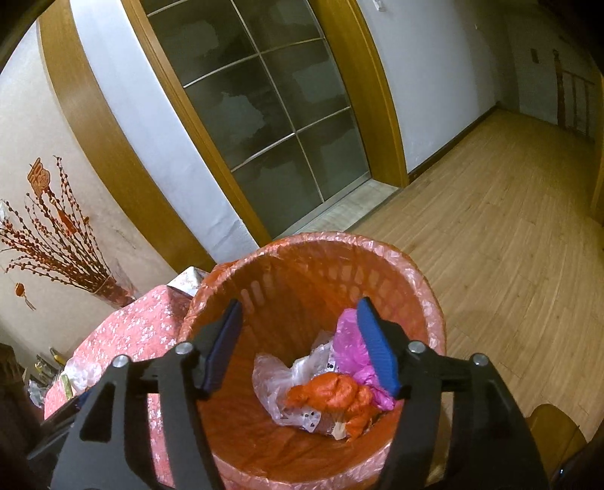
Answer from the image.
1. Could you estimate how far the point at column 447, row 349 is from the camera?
68.1 cm or so.
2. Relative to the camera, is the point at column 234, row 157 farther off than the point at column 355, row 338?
Yes.
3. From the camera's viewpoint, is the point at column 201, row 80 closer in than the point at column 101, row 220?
No.
